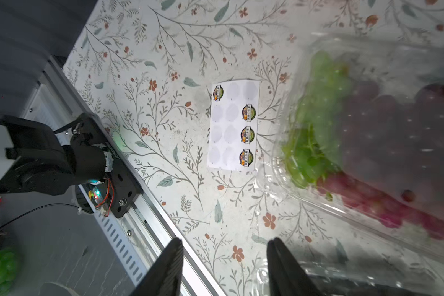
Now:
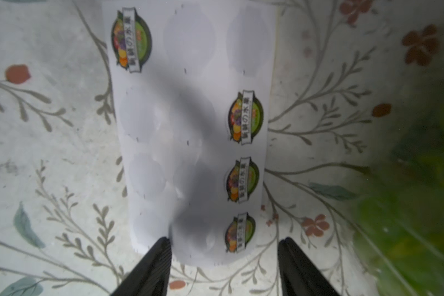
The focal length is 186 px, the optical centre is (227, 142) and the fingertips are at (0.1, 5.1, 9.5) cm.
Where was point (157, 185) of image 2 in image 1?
[219, 137]
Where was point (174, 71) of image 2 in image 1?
[228, 100]
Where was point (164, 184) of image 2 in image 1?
[221, 136]
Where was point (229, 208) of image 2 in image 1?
[241, 145]
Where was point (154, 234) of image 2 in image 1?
[215, 158]
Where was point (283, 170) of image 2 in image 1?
[264, 134]
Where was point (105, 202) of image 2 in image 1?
[201, 145]
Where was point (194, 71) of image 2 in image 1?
[233, 99]
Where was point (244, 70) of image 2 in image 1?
[248, 98]
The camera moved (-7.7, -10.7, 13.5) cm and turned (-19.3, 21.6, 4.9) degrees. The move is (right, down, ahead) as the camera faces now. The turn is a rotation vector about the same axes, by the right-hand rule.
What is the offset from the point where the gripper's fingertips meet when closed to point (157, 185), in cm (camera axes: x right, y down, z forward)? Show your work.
Match in image 1: (219, 137)
Lens distortion: small
Corrected for the turn = (219, 137) rotated by (19.3, -21.6, -4.9) degrees = (136, 71)
Shift in y = 71 - 185 = -114 px
Pixels from centre = 71 - 142 = -71 px
Depth = (focal length * move down - pixels from centre * move ahead) / shift = (186 * (-10.7) - (-71) * 13.5) / (-114) = (-1990.2 - (-958.5)) / (-114) = -1031.7 / (-114) = 9.1 cm
Right of the camera = (x - centre x) * depth / focal length = (157 - 227) * 9.1 / 186 = -3.4 cm
Down from the camera = (y - centre y) * depth / focal length = (185 - 142) * 9.1 / 186 = 2.1 cm
Offset = (right, down, depth) - fingertips = (-3.4, 2.1, 9.1) - (0.1, 5.1, 9.5) = (-3.5, -3.0, -0.4) cm
Is that point where the fingertips would close? no
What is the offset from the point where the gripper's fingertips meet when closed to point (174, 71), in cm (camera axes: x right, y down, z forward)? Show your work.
Match in image 1: (228, 100)
Lens distortion: small, but non-square pixels can throw off triangulation
Depth ≈ 7.6 cm
Right of the camera ≈ -2.2 cm
Down from the camera ≈ -2.7 cm
Offset = (right, down, depth) - fingertips = (-2.2, -2.7, 7.6) - (0.1, 5.1, 9.5) = (-2.3, -7.8, -1.9) cm
Is that point where the fingertips would close? no
